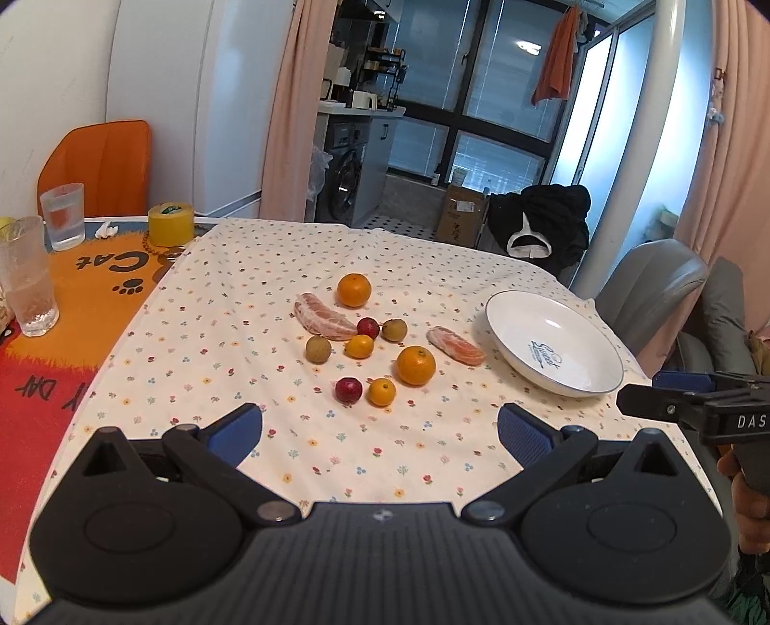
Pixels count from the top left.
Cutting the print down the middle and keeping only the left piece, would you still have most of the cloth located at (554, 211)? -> No.
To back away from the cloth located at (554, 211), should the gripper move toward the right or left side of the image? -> Left.
